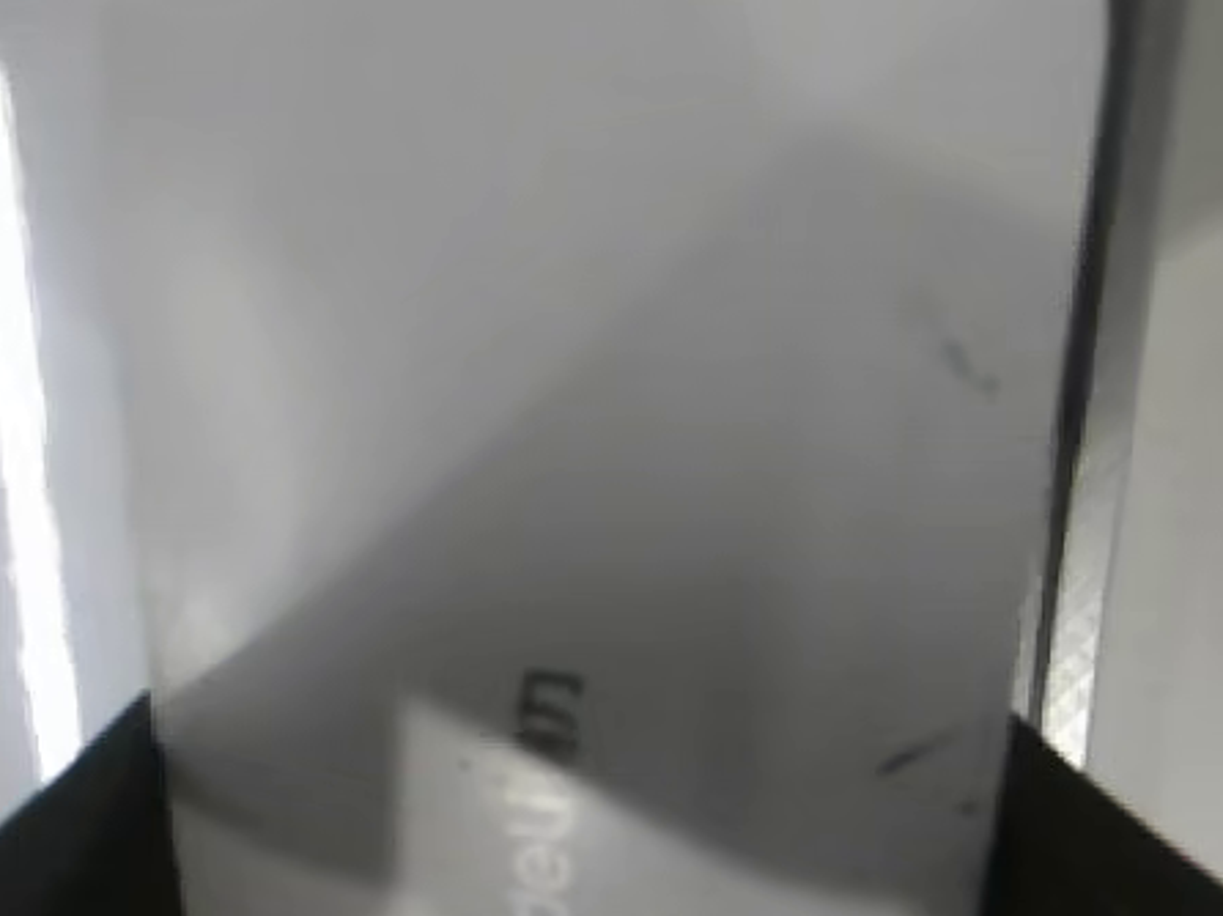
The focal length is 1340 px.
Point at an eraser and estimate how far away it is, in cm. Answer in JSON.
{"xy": [596, 423], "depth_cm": 8.4}
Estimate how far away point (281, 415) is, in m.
0.086
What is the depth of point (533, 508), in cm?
8.6
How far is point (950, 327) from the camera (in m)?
0.081
